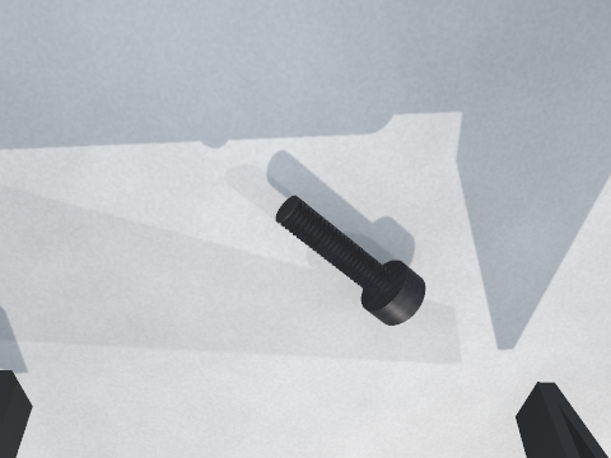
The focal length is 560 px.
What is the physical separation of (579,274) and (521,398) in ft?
0.11

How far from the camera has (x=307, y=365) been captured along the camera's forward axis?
0.402ft

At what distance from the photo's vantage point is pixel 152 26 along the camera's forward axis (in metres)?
0.09

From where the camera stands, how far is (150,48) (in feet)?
0.29

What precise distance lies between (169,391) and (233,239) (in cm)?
4.1

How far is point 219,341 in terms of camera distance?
0.385ft

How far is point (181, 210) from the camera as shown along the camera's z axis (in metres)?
0.10

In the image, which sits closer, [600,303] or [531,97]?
[531,97]

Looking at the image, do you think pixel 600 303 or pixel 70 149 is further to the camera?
pixel 600 303

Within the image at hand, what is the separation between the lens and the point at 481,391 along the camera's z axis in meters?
0.13

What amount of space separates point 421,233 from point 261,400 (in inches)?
2.08

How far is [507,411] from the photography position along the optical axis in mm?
134

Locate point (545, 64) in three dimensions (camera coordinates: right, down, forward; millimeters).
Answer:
(40, -27, 95)

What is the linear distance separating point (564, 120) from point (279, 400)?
82 millimetres

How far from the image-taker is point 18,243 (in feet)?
0.34

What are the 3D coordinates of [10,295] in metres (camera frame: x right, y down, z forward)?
(-0.058, 0.013, 0.108)

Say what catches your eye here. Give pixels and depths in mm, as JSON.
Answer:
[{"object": "bolt", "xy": [381, 284], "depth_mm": 104}]
